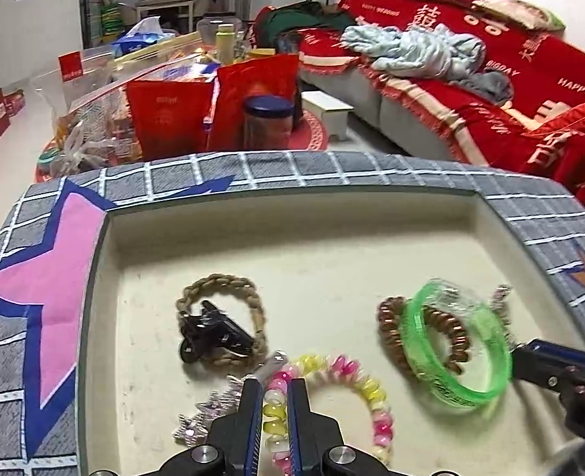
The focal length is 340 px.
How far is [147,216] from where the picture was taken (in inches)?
7.59

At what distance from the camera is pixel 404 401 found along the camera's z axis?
0.487 feet

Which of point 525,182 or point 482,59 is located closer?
point 525,182

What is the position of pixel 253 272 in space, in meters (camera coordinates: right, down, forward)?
(-0.024, 0.020, 0.202)

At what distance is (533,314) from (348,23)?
279.9cm

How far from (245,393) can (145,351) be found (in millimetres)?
79

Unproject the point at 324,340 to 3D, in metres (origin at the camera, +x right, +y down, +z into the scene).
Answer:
(0.017, 0.054, 0.171)

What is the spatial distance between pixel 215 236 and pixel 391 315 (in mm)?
118

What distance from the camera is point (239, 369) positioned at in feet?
0.497

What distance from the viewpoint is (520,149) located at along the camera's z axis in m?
0.840

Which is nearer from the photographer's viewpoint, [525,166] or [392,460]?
[392,460]

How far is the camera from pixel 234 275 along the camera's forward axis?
0.199 meters

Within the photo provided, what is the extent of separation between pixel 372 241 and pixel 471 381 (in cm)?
11.9

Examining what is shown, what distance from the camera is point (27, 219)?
0.224 m

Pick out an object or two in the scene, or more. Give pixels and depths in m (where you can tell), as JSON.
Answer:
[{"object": "tray", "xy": [327, 235], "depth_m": 0.234}, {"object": "green bangle", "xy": [458, 347]}]

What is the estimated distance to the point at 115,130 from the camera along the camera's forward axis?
0.580 metres

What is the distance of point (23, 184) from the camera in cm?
125.2

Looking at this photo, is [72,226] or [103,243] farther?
[72,226]
